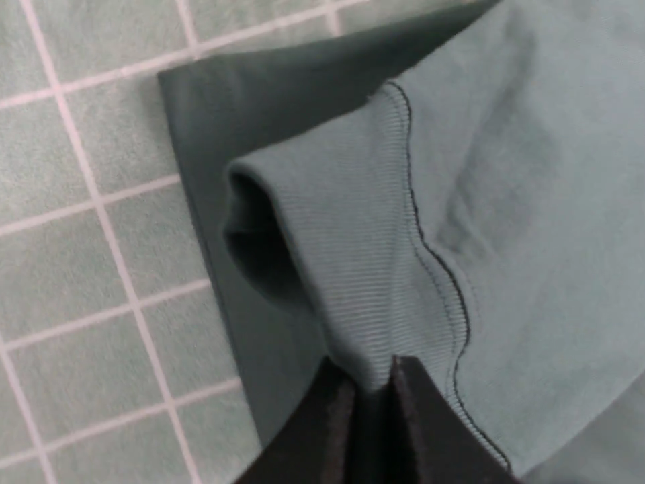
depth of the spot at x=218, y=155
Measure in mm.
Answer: approximately 222 mm
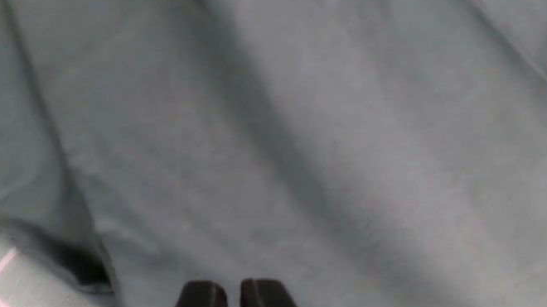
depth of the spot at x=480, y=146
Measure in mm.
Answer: approximately 306 mm
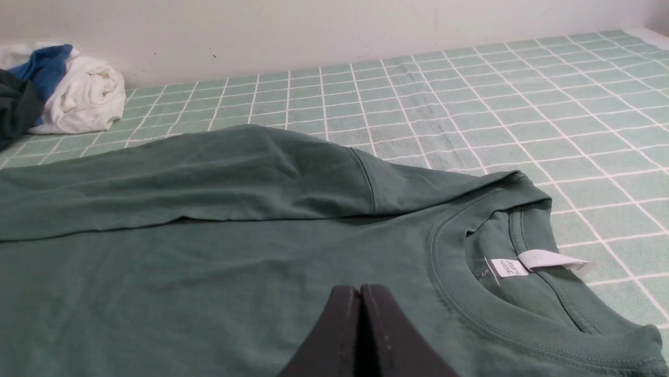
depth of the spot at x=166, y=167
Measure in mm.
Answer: approximately 479 mm
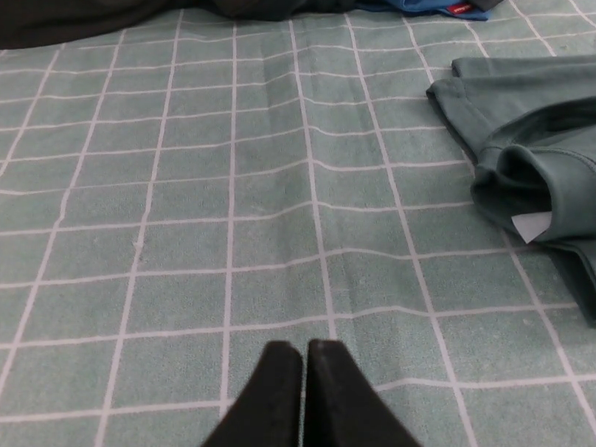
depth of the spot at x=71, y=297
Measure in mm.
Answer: approximately 320 mm
